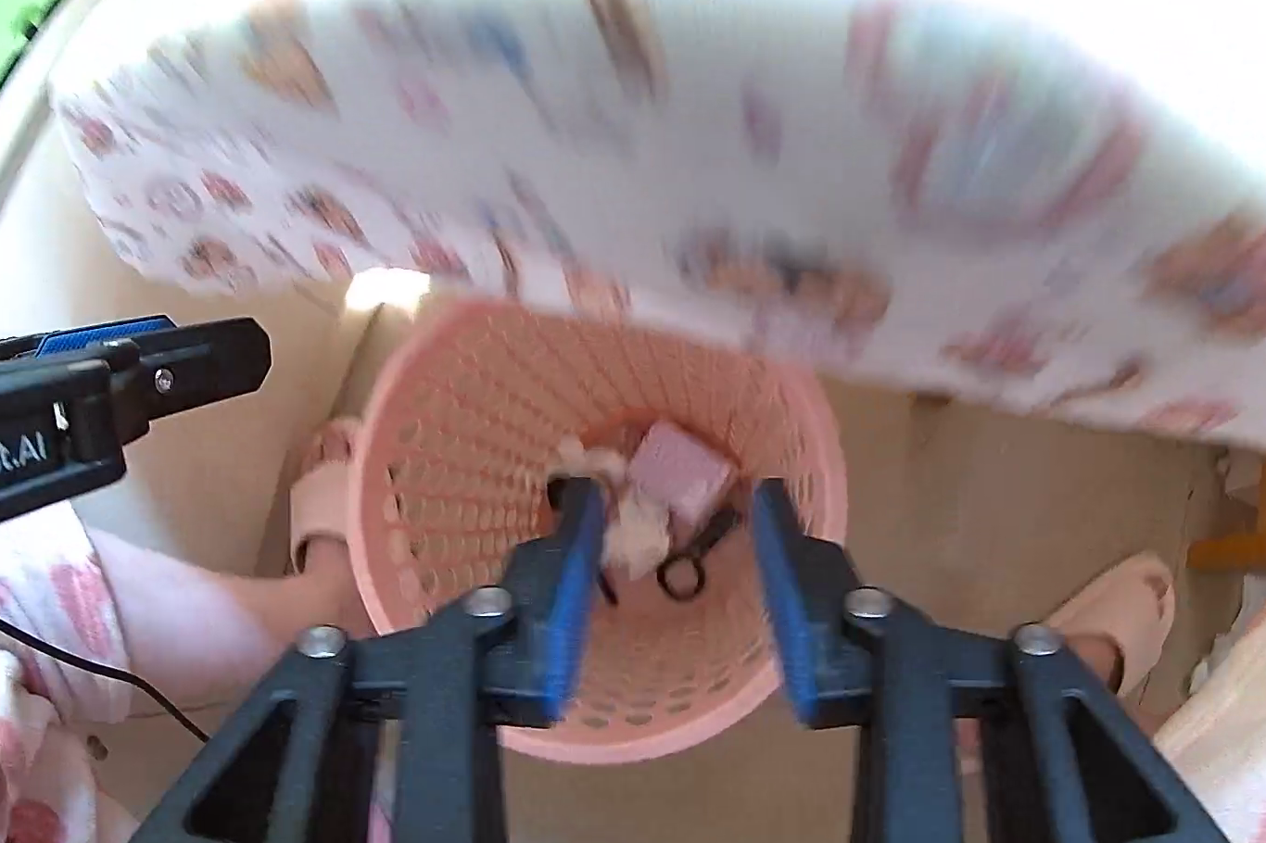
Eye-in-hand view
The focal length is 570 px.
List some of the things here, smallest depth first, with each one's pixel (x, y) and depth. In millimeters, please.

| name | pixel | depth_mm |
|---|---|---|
| pink plastic basket | [464, 425] | 328 |
| pink sandal | [320, 508] | 397 |
| black scissors | [726, 518] | 425 |
| pink sponge | [669, 467] | 426 |

